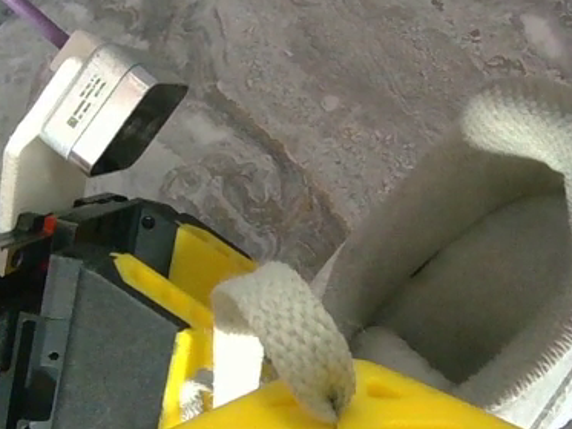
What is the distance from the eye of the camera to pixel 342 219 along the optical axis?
29.2cm

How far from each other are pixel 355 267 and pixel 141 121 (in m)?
0.095

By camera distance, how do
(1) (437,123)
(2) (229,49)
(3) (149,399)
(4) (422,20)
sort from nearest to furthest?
(3) (149,399)
(1) (437,123)
(4) (422,20)
(2) (229,49)

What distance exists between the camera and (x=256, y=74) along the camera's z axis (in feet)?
1.192

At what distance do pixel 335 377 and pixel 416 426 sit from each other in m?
0.011

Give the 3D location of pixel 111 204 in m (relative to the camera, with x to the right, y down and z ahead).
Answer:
(-0.071, -0.005, 0.252)

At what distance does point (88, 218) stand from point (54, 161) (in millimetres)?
23

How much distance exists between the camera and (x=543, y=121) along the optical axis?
13.9cm

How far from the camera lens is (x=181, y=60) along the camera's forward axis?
40.2cm

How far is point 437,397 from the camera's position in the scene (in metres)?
0.079

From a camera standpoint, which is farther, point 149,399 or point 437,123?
point 437,123

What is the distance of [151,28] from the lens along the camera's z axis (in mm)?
435

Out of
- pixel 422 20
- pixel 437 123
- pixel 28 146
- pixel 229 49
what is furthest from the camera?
pixel 229 49

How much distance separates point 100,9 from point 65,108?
0.316m

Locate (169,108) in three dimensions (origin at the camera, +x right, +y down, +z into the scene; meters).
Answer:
(-0.045, -0.042, 0.237)

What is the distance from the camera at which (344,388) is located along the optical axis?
0.074 metres

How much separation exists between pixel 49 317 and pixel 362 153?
0.557ft

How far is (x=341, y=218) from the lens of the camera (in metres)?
0.293

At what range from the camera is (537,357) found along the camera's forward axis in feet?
0.470

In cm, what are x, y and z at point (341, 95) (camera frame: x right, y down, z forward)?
(3.1, -6.6, 32.5)

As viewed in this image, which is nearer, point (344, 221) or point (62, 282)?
point (62, 282)

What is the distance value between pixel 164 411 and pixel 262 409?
0.372 ft

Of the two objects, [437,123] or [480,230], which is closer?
[480,230]
